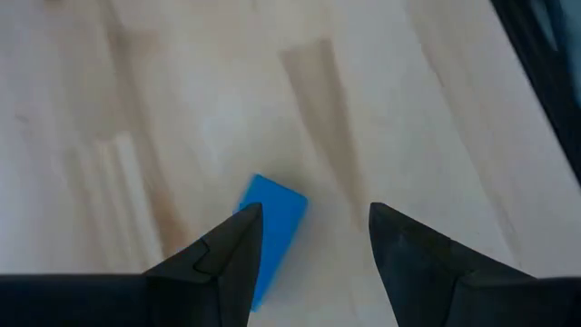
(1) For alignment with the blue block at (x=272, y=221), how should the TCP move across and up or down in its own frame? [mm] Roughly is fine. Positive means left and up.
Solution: [+20, -21]
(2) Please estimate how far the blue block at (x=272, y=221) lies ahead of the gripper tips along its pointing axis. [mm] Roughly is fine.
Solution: 34
